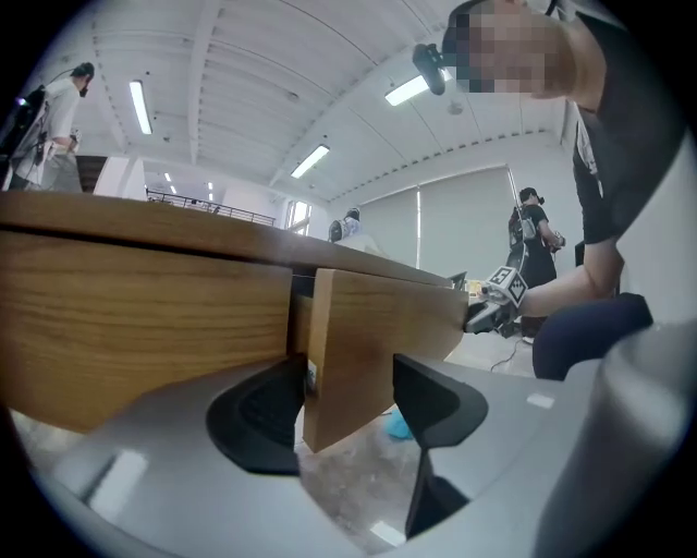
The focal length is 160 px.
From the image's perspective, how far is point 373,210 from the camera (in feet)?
13.206

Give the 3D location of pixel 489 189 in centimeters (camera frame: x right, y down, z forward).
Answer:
(244.0, -149.2, 209.0)

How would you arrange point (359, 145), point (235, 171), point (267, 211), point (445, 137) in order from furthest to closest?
point (267, 211) → point (235, 171) → point (359, 145) → point (445, 137)

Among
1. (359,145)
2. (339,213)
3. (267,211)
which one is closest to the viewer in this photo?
(359,145)

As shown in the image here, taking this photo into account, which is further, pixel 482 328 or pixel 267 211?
pixel 267 211

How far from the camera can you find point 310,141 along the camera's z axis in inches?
97.89

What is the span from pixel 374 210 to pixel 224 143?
3.714 metres

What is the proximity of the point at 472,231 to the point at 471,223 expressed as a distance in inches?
5.54

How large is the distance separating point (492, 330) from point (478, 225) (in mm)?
2861

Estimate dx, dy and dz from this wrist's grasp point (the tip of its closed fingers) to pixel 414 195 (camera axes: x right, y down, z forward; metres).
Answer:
(1.443, -1.791, 3.087)

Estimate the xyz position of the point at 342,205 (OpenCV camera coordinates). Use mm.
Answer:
(-138, -2087, 4626)

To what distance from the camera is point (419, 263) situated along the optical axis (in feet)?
10.006

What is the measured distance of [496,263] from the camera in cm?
205.1

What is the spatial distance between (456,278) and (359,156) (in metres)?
2.911

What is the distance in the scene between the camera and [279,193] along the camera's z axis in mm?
4048

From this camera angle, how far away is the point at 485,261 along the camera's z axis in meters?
2.181

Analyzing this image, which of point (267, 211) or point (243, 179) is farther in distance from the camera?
point (267, 211)

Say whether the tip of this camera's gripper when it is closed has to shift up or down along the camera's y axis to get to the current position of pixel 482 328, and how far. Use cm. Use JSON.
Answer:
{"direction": "down", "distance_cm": 6.7}

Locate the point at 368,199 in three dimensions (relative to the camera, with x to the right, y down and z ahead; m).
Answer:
(0.550, -1.949, 3.966)

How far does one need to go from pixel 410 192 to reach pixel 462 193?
113.9 cm

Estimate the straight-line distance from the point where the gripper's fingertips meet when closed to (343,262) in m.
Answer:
0.063

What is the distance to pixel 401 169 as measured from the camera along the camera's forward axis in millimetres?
3148

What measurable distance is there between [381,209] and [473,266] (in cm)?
243.0

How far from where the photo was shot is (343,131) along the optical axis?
2239mm

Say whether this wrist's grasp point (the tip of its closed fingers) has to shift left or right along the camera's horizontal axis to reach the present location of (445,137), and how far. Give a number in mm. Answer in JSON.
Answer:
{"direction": "right", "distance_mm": 1668}

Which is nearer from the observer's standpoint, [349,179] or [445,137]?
[445,137]

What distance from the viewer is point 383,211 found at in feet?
12.362
